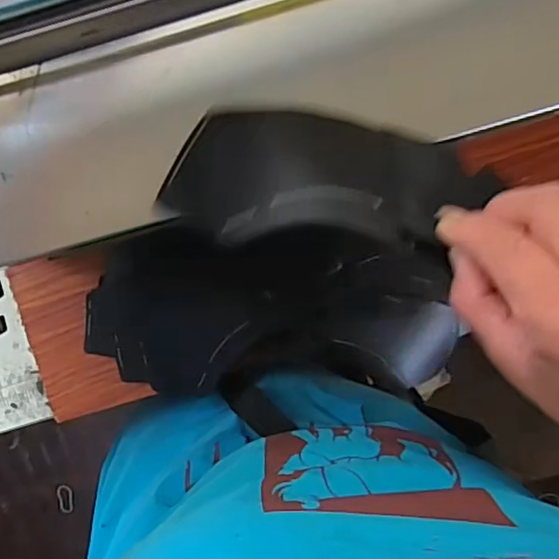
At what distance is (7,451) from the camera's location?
3.964 feet

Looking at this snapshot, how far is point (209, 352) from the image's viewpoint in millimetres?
493

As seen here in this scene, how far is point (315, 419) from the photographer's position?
1.395 feet

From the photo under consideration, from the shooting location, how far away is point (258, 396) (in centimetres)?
44.8

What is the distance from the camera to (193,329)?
0.498m

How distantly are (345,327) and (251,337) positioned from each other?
0.077 metres

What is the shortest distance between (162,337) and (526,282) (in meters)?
0.314

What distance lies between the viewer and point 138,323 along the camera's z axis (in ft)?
1.650

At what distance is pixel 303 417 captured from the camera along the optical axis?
1.396ft

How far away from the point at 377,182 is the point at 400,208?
1.9 centimetres

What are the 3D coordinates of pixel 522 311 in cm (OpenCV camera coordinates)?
(9.3, 1.4, 25.8)

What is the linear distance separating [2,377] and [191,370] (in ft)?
0.596

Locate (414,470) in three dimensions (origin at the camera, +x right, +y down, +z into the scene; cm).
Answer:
(6.5, 9.6, 31.0)

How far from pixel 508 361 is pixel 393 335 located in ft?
0.765

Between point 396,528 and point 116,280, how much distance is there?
0.340 m

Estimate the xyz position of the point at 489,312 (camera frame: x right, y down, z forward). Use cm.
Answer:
(9.0, 1.6, 28.8)

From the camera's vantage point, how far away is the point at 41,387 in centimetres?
53.4

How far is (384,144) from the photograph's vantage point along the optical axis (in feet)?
1.113
